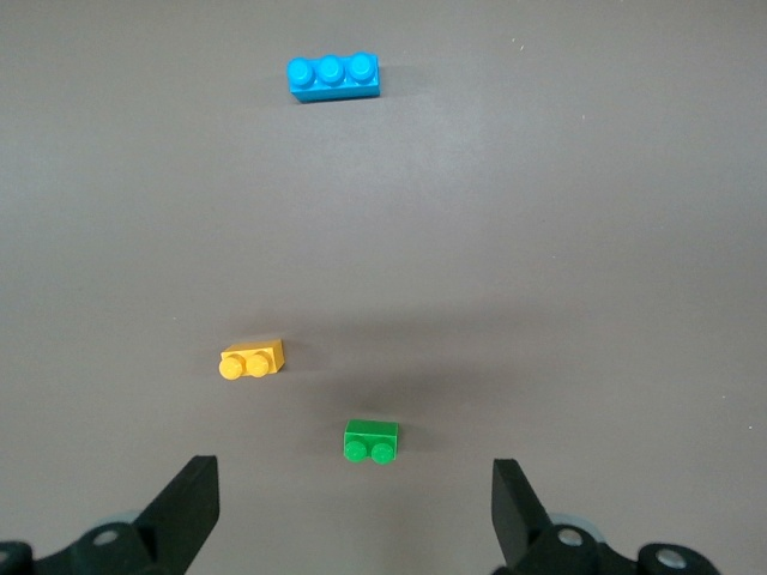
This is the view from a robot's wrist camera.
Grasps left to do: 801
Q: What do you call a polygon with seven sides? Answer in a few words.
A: A heptagon
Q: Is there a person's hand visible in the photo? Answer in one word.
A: No
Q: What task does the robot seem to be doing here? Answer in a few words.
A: Picking up toy bricks
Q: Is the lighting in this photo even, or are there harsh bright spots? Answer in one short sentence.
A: The lighting is soft and fairly even, with only faint shadows.
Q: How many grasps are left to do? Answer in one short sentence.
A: There are 801 grasps left to do.
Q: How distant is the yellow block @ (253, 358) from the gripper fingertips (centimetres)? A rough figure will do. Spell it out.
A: thirty-eight centimetres
